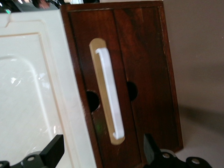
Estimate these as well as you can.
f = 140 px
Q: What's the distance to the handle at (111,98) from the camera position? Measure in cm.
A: Depth: 22.7 centimetres.
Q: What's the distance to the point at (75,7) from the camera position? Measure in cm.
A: Depth: 22.6 centimetres.
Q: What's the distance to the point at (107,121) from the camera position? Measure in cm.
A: Depth: 26.0 centimetres.
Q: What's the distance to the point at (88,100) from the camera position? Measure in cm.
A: Depth: 24.9 centimetres.
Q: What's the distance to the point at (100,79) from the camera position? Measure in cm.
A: Depth: 24.5 centimetres.
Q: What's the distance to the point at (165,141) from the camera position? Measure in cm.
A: Depth: 30.5 centimetres.
